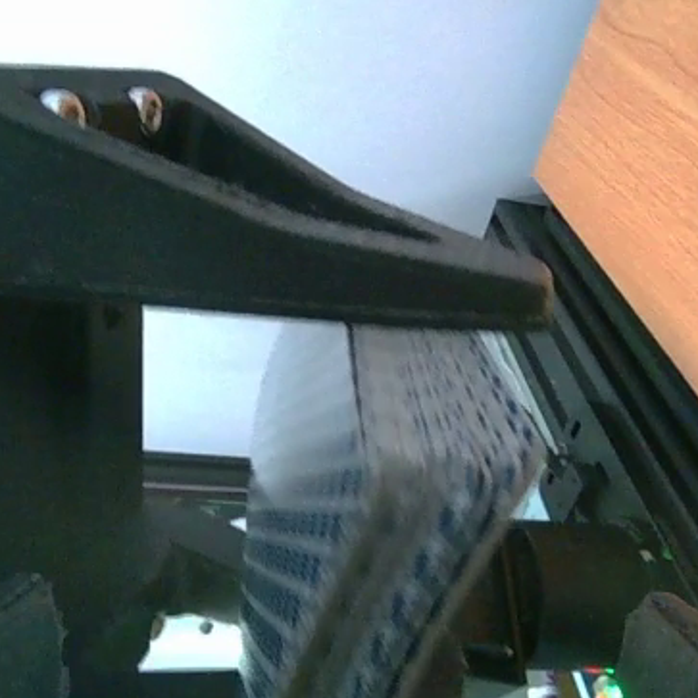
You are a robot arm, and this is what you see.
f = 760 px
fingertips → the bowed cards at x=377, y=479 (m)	0.048
